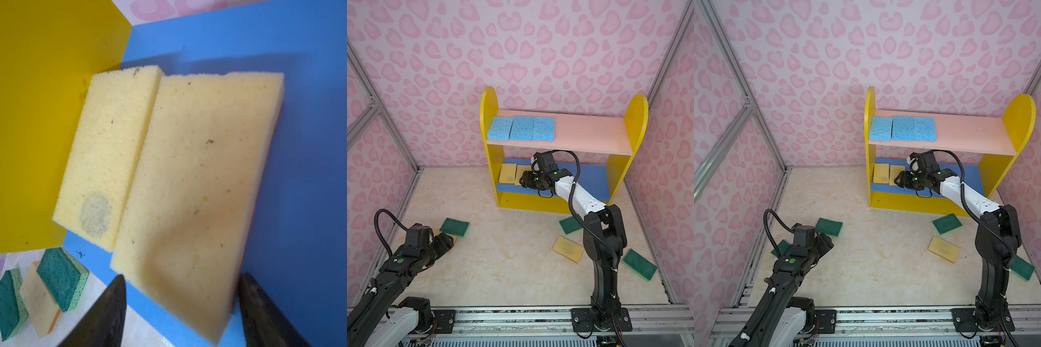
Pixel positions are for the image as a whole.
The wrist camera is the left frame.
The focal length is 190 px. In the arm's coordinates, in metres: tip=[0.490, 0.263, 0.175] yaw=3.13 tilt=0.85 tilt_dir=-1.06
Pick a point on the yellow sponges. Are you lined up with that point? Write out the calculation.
Yellow sponges: pixel (191, 180)
Going straight down, the gripper lands at: (179, 285)
Gap right in the picture ~ 0.009 m
Gap up in the picture ~ 0.046 m
Picture right, in the arm's axes = (cos(yaw), sin(yaw)) = (cos(3.13), sin(3.13)) = (-1.000, 0.012)
Picture up, in the arm's axes = (-sin(yaw), cos(yaw)) = (-0.012, -1.000)
Move = gap right * picture right + gap up * picture up = 0.009 * (-1.000, 0.012) + 0.046 * (-0.012, -1.000) = (-0.010, -0.046) m
Goal = tip + move = (0.490, 0.263) + (-0.010, -0.046) = (0.480, 0.217) m
Length of the move = sqrt((-0.010)**2 + (-0.046)**2) = 0.047 m
Lined up (within 0.02 m)? 0.047 >= 0.02, so no
